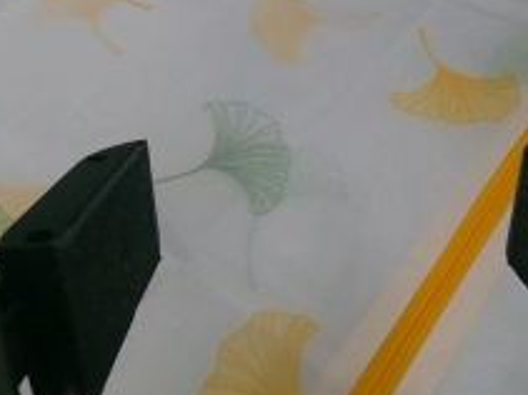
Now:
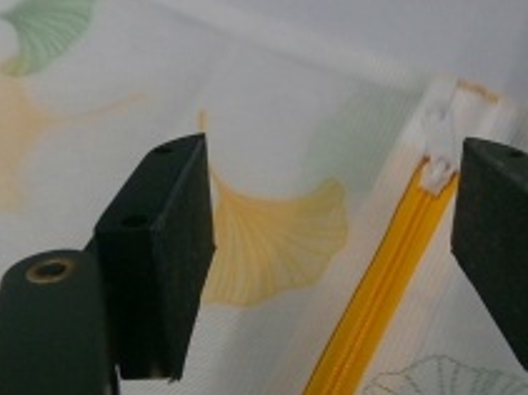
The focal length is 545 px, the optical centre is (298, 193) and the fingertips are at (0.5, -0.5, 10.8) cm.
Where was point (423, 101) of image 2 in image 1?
out of view
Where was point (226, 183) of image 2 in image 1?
[441, 65]
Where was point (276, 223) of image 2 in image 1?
[475, 89]
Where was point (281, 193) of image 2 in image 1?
[477, 75]
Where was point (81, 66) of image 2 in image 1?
out of view
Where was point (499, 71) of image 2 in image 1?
out of view
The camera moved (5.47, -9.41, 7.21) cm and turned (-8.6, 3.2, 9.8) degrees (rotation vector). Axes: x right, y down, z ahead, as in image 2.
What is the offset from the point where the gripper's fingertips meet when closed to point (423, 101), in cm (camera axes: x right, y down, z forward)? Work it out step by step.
Same point in image 1: out of view, so can't triangulate
Depth ≈ 15.7 cm
Right of the camera = (x - centre x) * depth / focal length = (423 - 298) * 15.7 / 545 = 3.6 cm
Down from the camera = (y - centre y) * depth / focal length = (101 - 193) * 15.7 / 545 = -2.7 cm
From the fingertips = (right, down, depth) - fingertips = (3.6, -2.7, 15.7) - (0.5, -0.5, 10.8) = (3.1, -2.2, 4.9) cm
Would closing now pinch that exact spot? no
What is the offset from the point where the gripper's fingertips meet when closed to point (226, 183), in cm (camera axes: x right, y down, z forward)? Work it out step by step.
Same point in image 1: (441, 65)
Lens distortion: small
Corrected for the turn = (441, 65) rotated by (8.6, -3.2, -9.8) degrees = (384, -44)
Shift in y = -44 - 183 = -227 px
Pixels from centre = -44 - 193 = -237 px
Depth = (focal length * move down - pixels from centre * move ahead) / shift = (545 * (-9.41) - (-237) * 7.21) / (-227) = (-5128.45 - (-1708.77)) / (-227) = -3419.68 / (-227) = 15.1 cm
Right of the camera = (x - centre x) * depth / focal length = (226 - 298) * 15.1 / 545 = -2.0 cm
Down from the camera = (y - centre y) * depth / focal length = (183 - 193) * 15.1 / 545 = -0.3 cm
From the fingertips = (right, down, depth) - fingertips = (-2.0, -0.3, 15.1) - (0.5, -0.5, 10.8) = (-2.5, 0.2, 4.3) cm
Would closing now pinch that exact spot? no
